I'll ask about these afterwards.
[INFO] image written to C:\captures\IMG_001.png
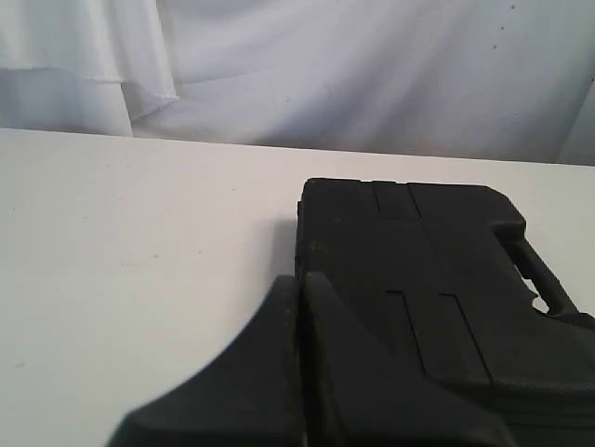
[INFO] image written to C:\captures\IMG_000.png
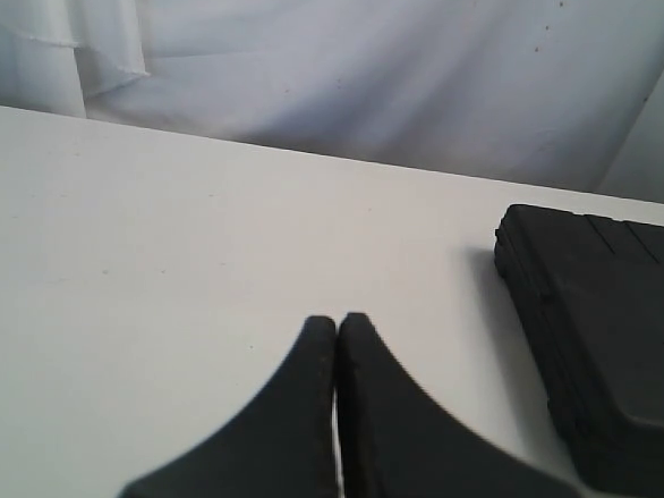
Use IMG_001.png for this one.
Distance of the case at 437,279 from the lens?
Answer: Around 34.7 cm.
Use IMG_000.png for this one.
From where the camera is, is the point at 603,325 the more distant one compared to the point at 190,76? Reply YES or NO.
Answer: NO.
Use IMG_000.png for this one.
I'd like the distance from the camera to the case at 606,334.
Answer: Around 36.9 cm.
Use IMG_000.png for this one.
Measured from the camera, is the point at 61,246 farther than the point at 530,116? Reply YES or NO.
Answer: NO.
